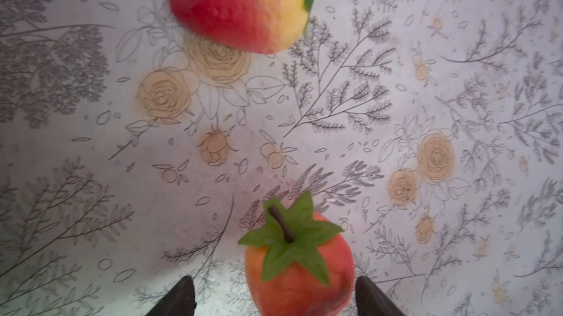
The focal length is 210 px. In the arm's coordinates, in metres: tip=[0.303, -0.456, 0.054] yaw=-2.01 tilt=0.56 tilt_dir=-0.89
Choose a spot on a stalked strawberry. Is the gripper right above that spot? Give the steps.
Stalked strawberry: pixel (248, 9)
Where the gripper would land: (275, 286)
Error right in the image ≈ -0.013 m
Error up in the image ≈ 0.115 m
Image right, in the arm's axes = (cos(yaw), sin(yaw)) = (cos(-2.01), sin(-2.01)) = (-0.425, -0.905)
Image up, in the arm's axes = (-sin(yaw), cos(yaw)) = (0.905, -0.425)
Move = error right × image right + error up × image up = -0.013 × (-0.425, -0.905) + 0.115 × (0.905, -0.425) = (0.110, -0.037) m
Goal = tip + move = (0.303, -0.456) + (0.110, -0.037) = (0.413, -0.493) m
Length of the move = √(0.110² + (-0.037)²) = 0.116 m
Lined up (within 0.02 m)? 0.116 ≥ 0.02, so no
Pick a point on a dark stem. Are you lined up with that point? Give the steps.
Dark stem: pixel (290, 237)
Where the gripper would land: (275, 286)
Error right in the image ≈ 0.006 m
Error up in the image ≈ 0.020 m
Image right, in the arm's axes = (cos(yaw), sin(yaw)) = (cos(-2.01), sin(-2.01)) = (-0.425, -0.905)
Image up, in the arm's axes = (-sin(yaw), cos(yaw)) = (0.905, -0.425)
Move = error right × image right + error up × image up = 0.006 × (-0.425, -0.905) + 0.020 × (0.905, -0.425) = (0.016, -0.014) m
Goal = tip + move = (0.303, -0.456) + (0.016, -0.014) = (0.319, -0.470) m
Length of the move = √(0.016² + (-0.014)²) = 0.021 m
Lined up (within 0.02 m)? 0.021 ≥ 0.02, so no
